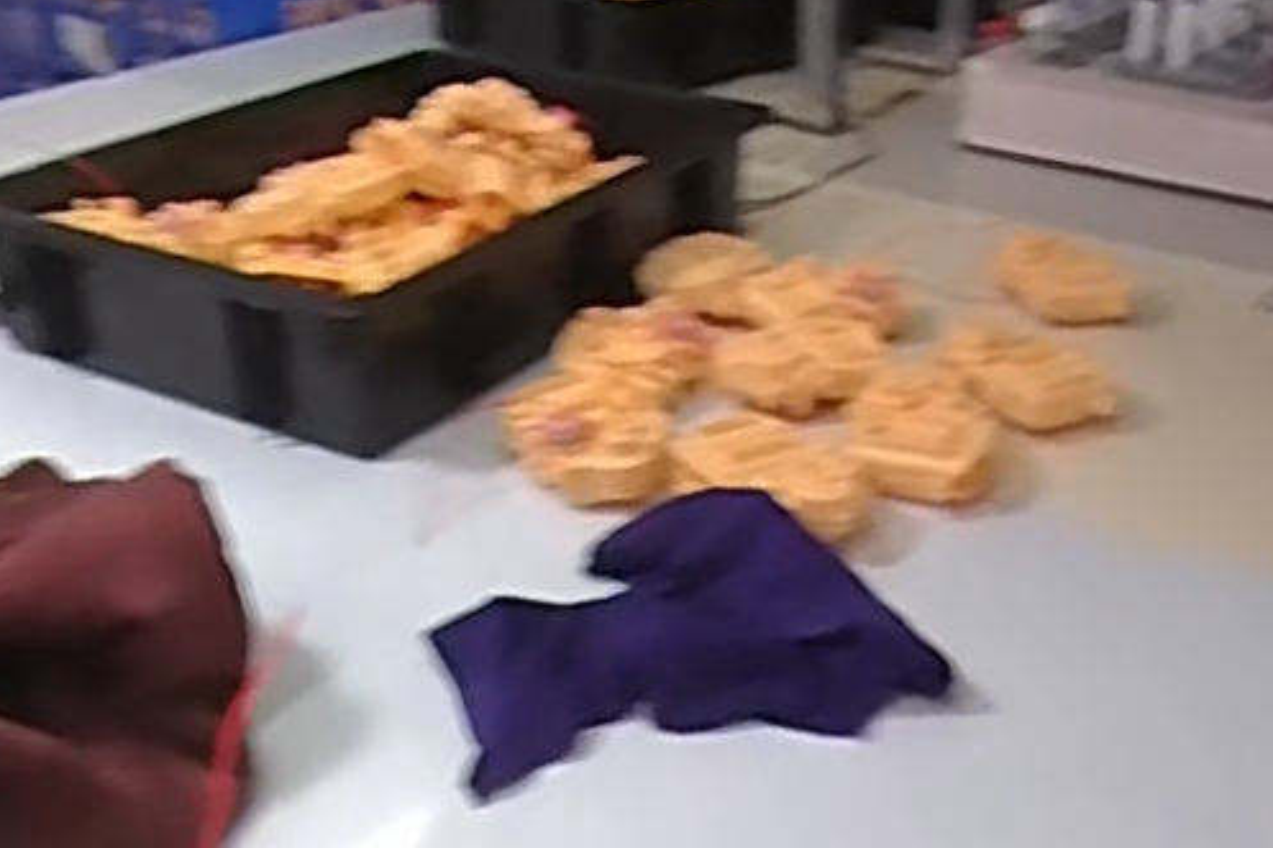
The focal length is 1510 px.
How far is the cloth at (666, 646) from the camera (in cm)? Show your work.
Edge pixels: (473, 738), (948, 658)
Actual span ≈ 19.5 cm
Span in the image = √((948 − 473)² + (738 − 658)²) = 482 px
Distance from the camera = focal length × actual span / span in the image = 1510 × 19.5 / 482 = 61.1 cm
